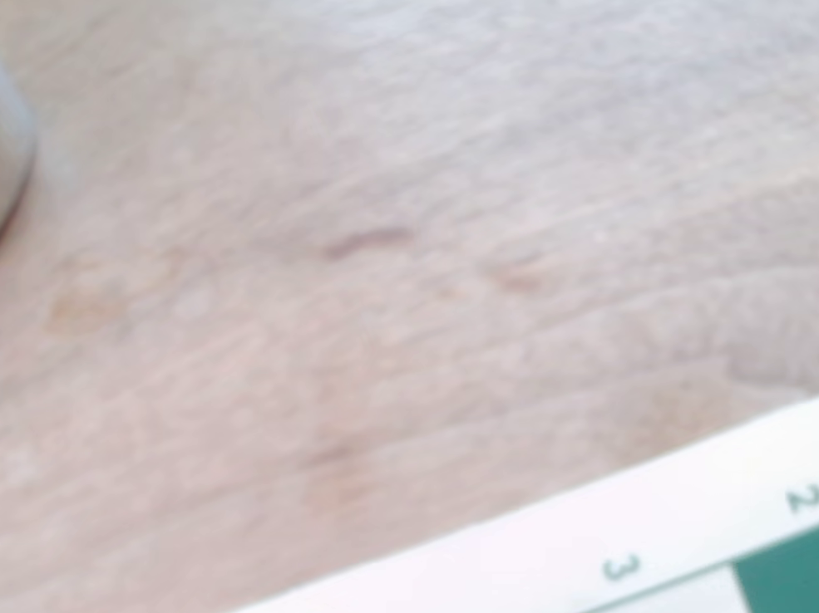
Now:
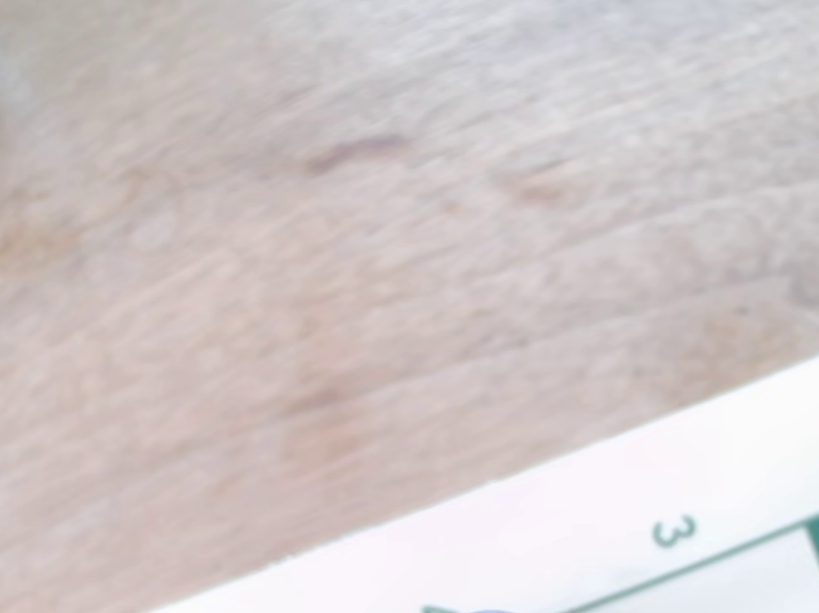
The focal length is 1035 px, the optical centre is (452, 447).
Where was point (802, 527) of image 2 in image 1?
[728, 565]
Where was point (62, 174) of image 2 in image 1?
[108, 248]
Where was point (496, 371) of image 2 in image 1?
[480, 434]
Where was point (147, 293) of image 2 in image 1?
[187, 358]
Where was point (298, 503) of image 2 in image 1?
[316, 539]
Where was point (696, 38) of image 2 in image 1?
[659, 143]
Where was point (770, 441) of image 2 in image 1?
[704, 494]
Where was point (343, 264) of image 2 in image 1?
[355, 340]
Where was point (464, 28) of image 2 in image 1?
[460, 132]
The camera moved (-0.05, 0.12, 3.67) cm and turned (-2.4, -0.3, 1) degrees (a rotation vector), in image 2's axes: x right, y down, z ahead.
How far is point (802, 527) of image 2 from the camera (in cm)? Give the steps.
In image 1: (728, 565)
Lens distortion: too large to triangulate
Estimated depth ≈ 14.9 cm
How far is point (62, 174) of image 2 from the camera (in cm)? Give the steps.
In image 1: (108, 248)
Lens distortion: too large to triangulate
Estimated depth ≈ 20.4 cm
